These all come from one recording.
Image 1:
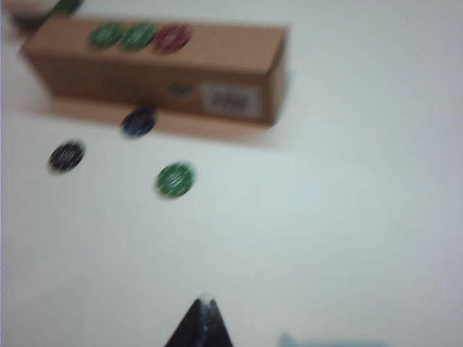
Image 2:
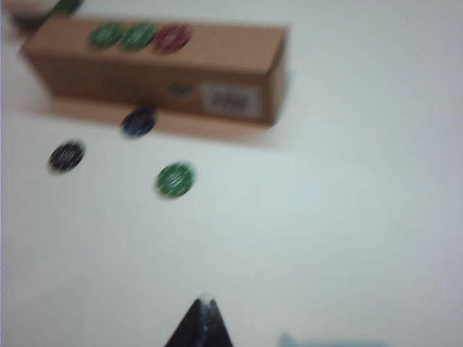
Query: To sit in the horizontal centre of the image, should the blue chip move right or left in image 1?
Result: right
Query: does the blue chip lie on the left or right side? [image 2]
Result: left
